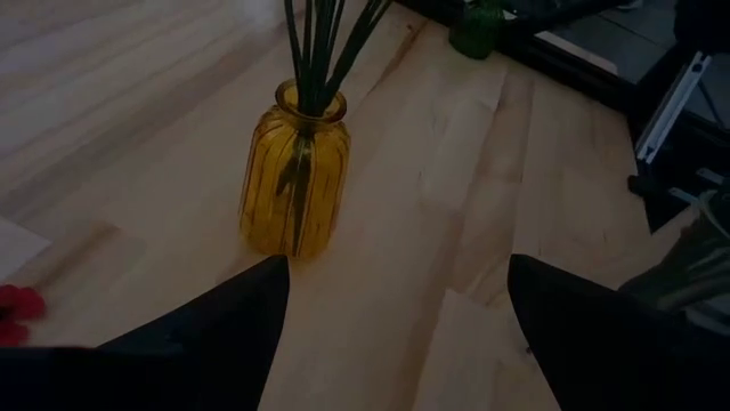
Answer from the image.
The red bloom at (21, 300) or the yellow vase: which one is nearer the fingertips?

yellow vase

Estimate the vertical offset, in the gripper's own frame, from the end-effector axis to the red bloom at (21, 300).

56 mm down

